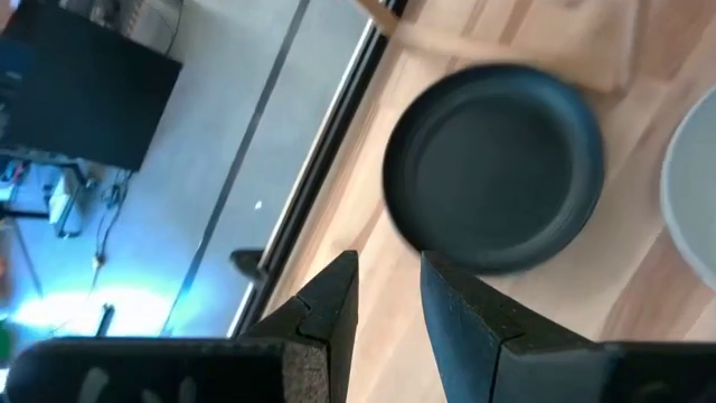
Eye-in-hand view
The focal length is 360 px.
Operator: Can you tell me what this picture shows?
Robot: A gripper's dark jaws reach over a wooden tabletop holding a round black plate, with a pale round dish partly in view at the right.
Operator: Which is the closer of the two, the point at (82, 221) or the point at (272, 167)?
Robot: The point at (272, 167).
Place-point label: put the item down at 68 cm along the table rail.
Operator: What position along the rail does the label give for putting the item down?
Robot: 68 cm
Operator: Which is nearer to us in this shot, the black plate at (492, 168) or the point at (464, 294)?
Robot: The point at (464, 294).
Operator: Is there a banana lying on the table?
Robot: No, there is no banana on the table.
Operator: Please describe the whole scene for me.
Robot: A black plate sits on a light wood-striped tabletop, with a pale round dish cut off at the right edge and a blurry tan object at the top. Two dark gripper jaws point in from the bottom. Beyond the table edge is a grey floor with a large dark panel, some cables and a bright bluish glare.
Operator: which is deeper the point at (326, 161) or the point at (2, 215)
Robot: The point at (2, 215).
